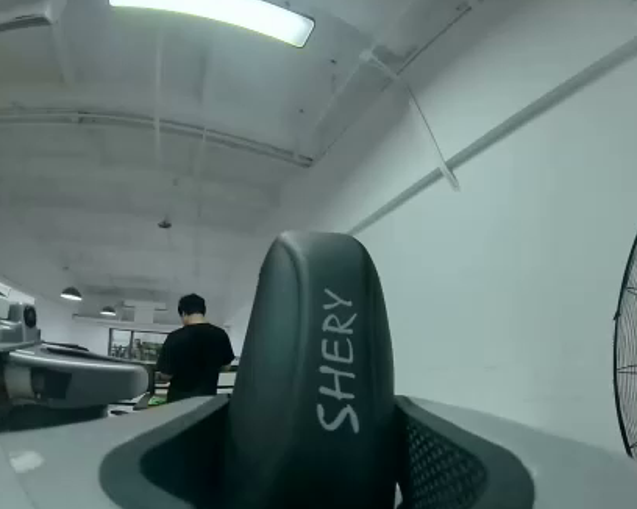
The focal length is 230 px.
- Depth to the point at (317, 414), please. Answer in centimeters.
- The depth is 7.6 cm.
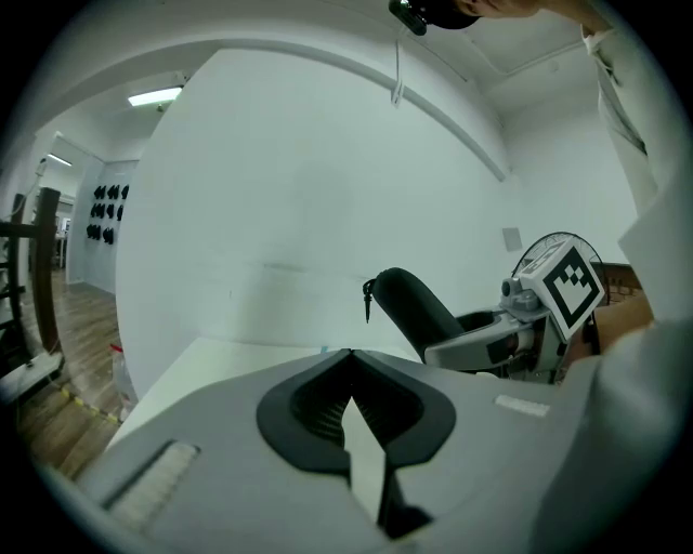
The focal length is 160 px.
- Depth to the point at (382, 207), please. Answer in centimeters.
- The depth is 60.4 cm.
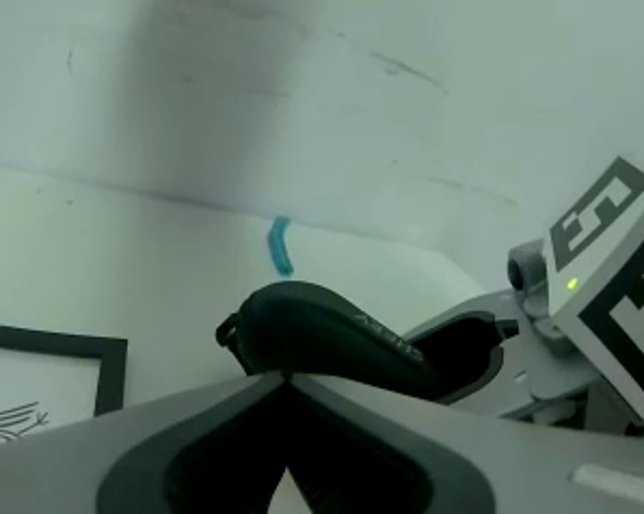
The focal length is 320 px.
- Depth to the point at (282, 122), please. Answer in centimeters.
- The depth is 41.9 cm.
